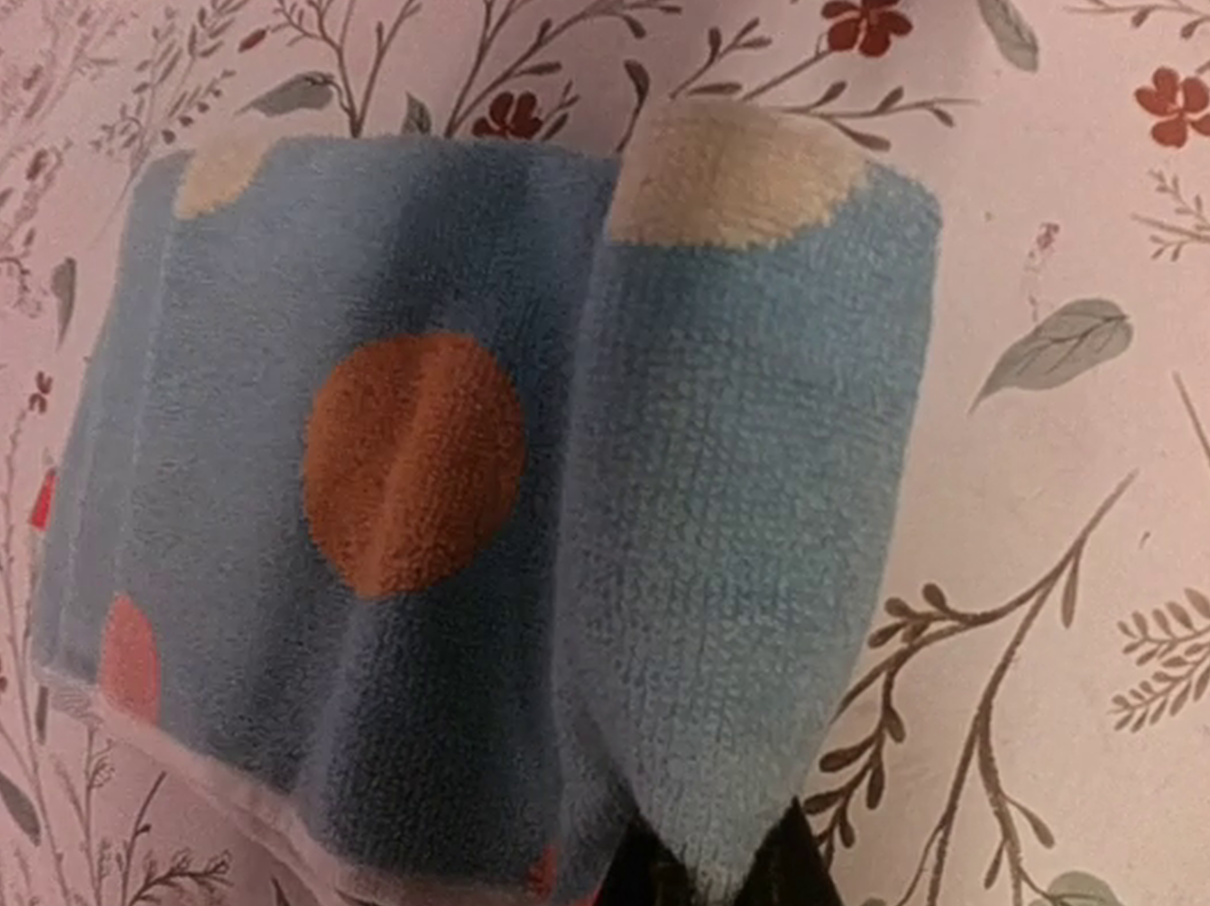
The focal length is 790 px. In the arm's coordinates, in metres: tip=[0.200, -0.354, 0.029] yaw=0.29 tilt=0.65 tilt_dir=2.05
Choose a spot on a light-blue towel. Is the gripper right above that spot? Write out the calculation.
Light-blue towel: pixel (447, 532)
Going straight down, the gripper lands at: (718, 824)
Error right in the image ~ -0.040 m
Error up in the image ~ 0.039 m
Image right, in the arm's axes = (cos(yaw), sin(yaw)) = (cos(0.29), sin(0.29)) = (0.958, 0.286)
Image up, in the arm's axes = (-sin(yaw), cos(yaw)) = (-0.286, 0.958)
Move = error right * image right + error up * image up = -0.040 * (0.958, 0.286) + 0.039 * (-0.286, 0.958) = (-0.049, 0.026) m
New position = tip + move = (0.200, -0.354) + (-0.049, 0.026) = (0.151, -0.328) m
Length of the move = sqrt((-0.049)**2 + 0.026**2) = 0.055 m
Lined up (within 0.02 m)? 0.055 >= 0.02, so no
